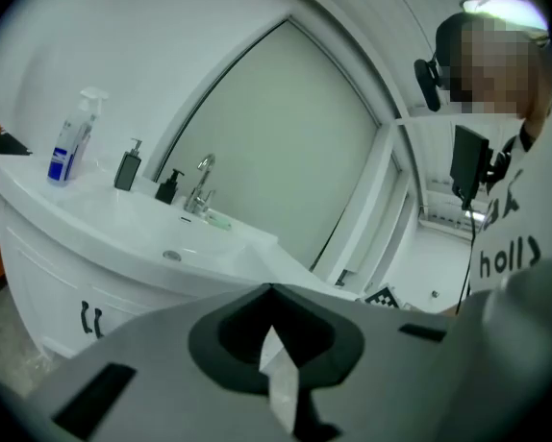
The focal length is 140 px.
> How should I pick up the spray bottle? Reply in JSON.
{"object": "spray bottle", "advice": "Grip it around the body, keep it upright, and avoid squeezing the trigger."}
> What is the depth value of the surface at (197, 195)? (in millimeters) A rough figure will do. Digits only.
552
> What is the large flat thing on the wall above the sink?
It is a mirror.
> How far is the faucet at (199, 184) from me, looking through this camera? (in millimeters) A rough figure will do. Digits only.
550
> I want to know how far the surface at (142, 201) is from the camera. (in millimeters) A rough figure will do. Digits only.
415
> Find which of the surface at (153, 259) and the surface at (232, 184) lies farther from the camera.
surface at (232, 184)
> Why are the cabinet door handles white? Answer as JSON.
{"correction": "The cabinet door handles are black, not white."}
